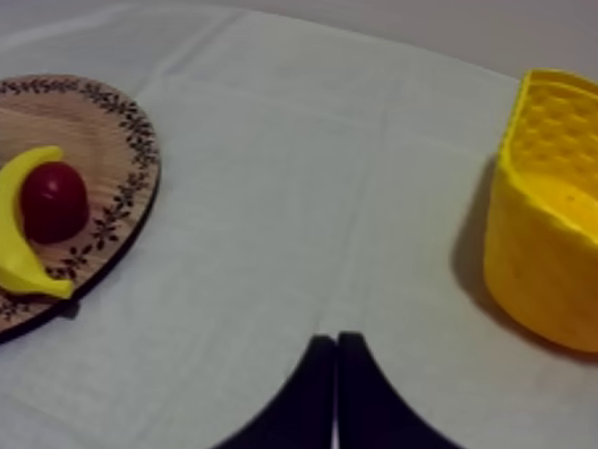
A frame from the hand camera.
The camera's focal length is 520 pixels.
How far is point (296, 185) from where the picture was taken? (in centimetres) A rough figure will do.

Approx. 39 centimetres.

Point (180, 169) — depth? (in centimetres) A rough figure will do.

Approx. 39 centimetres.

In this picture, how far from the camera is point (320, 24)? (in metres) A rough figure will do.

Approx. 0.61 metres.

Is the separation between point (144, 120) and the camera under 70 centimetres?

Yep.

